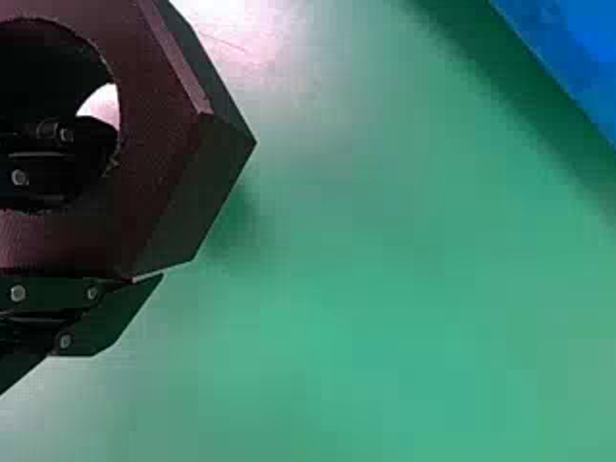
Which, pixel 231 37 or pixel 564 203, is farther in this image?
pixel 564 203

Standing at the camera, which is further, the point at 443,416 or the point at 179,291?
the point at 443,416

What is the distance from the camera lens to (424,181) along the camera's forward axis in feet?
0.782

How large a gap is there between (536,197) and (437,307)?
0.298 ft

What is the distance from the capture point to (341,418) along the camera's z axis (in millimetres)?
241

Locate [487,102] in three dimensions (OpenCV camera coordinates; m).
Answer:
(0.107, -0.076, 0.240)

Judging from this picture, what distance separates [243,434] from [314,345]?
64 mm

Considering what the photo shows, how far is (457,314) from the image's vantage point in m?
0.245

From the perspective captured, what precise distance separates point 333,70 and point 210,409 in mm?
200

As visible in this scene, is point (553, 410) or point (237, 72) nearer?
point (237, 72)

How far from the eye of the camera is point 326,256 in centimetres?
23.4

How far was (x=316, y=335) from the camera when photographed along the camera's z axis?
23.7 cm

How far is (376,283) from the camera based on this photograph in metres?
0.239

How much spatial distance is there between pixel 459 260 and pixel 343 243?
71 mm

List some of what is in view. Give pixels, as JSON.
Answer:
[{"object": "nut", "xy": [166, 164]}]

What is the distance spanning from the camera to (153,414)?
0.229 meters

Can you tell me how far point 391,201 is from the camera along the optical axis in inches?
9.32

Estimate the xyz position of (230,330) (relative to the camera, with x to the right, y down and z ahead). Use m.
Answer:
(-0.043, 0.055, 0.231)
